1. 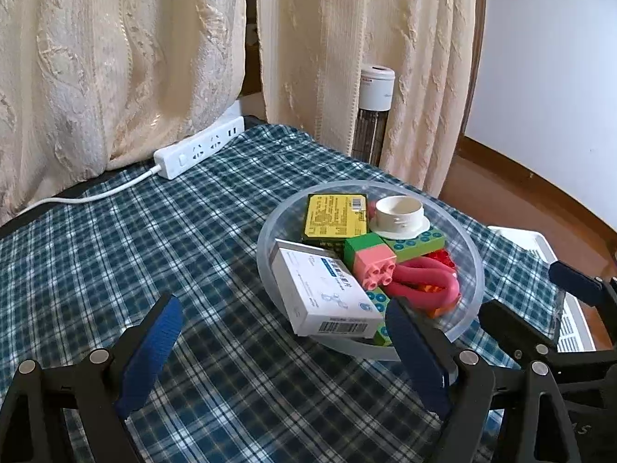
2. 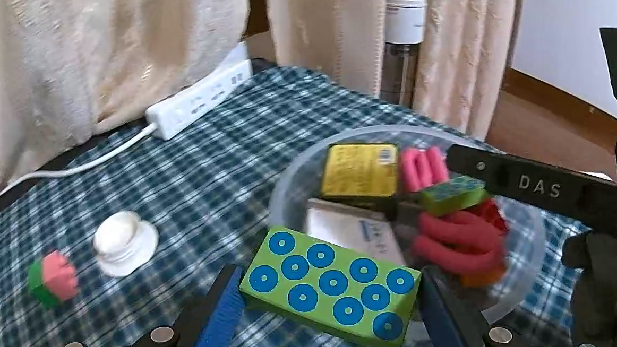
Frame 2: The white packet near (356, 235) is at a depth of 21.7 centimeters.
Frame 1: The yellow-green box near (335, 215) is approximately 6.2 centimeters in width.
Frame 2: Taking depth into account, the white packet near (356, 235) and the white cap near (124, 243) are 19.3 centimeters apart.
